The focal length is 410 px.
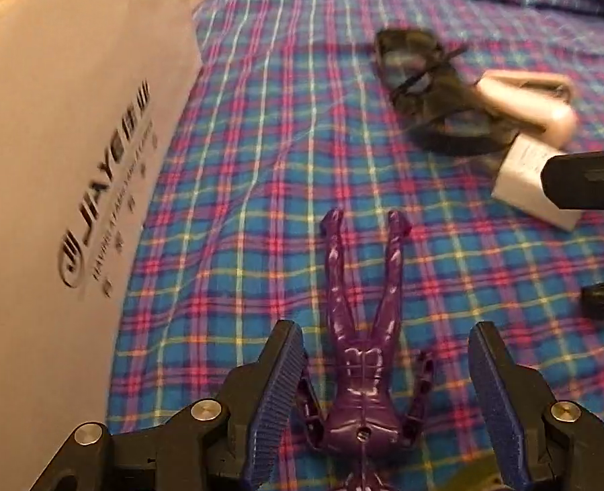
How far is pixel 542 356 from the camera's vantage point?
0.13m

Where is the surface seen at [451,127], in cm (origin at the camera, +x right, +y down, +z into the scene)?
(7.2, -5.8, 18.8)

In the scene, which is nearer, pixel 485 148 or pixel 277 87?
pixel 485 148

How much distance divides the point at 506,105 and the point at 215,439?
0.21 m

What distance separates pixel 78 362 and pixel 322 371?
0.09 m

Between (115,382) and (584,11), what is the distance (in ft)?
1.67

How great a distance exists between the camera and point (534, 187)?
0.524ft

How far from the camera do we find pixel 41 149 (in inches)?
4.26

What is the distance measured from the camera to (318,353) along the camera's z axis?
148 millimetres

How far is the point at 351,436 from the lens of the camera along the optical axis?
0.373 ft

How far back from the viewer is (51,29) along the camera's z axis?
0.358ft

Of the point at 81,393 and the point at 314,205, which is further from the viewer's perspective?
the point at 314,205

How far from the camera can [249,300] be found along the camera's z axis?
6.40 inches

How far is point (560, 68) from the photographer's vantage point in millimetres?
249

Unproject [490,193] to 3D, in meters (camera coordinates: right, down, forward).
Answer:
(0.090, -0.025, 0.184)

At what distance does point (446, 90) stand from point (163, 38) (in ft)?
0.51

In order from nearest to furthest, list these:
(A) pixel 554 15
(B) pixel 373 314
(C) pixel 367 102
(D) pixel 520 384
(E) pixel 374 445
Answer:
(D) pixel 520 384, (E) pixel 374 445, (B) pixel 373 314, (C) pixel 367 102, (A) pixel 554 15

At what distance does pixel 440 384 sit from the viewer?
135 millimetres

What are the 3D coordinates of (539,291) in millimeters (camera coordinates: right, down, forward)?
(97, 20, 150)

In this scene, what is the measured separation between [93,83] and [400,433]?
16.2 centimetres

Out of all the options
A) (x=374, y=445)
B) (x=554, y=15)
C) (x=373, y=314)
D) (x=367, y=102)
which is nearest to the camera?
(x=374, y=445)

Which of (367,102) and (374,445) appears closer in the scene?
(374,445)

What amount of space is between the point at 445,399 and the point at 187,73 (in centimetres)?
23.5
